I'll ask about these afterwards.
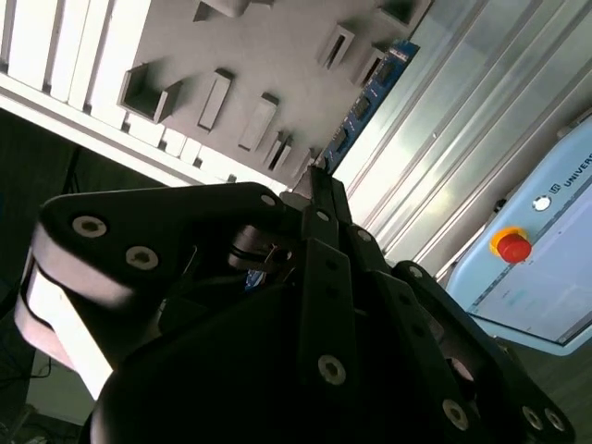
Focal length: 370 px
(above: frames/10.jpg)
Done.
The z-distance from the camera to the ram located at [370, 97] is 164 millimetres.
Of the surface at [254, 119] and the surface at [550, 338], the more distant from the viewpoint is the surface at [550, 338].
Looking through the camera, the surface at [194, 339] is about 67 millimetres away.
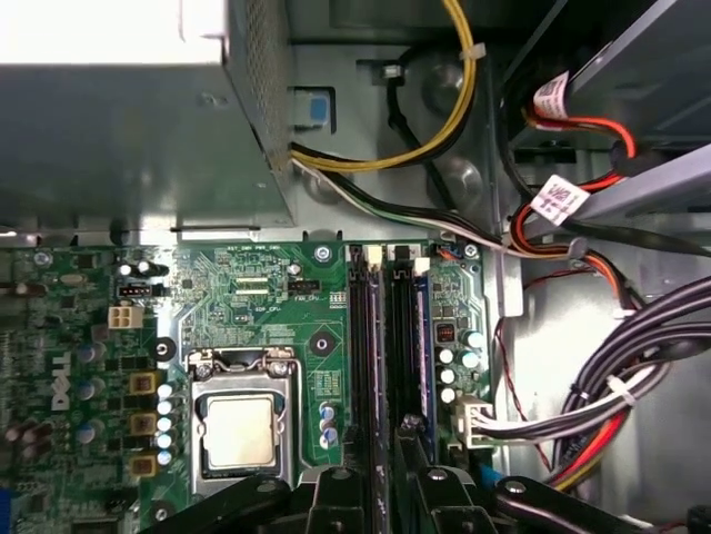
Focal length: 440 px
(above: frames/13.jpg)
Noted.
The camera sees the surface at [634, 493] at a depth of 232 millimetres.
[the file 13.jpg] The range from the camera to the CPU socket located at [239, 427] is 200 millimetres.
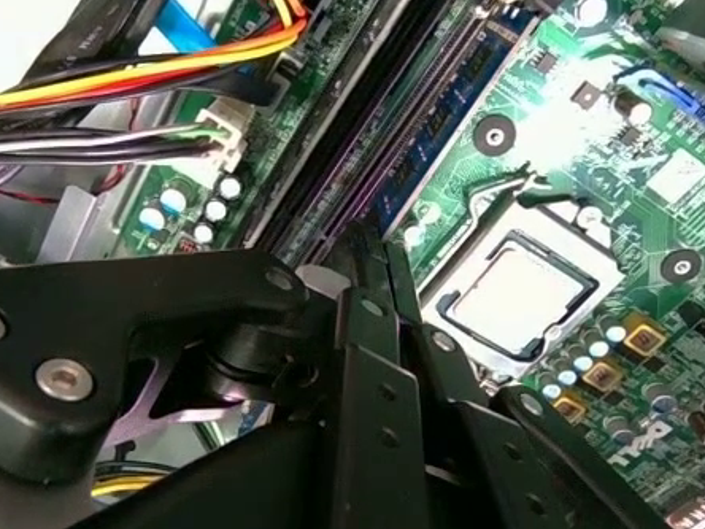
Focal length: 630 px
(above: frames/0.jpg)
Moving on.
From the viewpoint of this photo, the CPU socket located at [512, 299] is 204 millimetres away.
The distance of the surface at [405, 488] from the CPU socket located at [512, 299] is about 135 millimetres.
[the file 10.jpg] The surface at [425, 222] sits 416 millimetres from the camera.
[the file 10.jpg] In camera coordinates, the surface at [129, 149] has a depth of 390 millimetres.
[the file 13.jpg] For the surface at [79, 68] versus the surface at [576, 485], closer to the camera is the surface at [79, 68].
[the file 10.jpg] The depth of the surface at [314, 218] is 121 millimetres.
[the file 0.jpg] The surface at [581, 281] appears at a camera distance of 201 millimetres.
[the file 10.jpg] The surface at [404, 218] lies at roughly 415 millimetres from the camera.
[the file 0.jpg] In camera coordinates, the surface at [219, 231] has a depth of 194 millimetres.
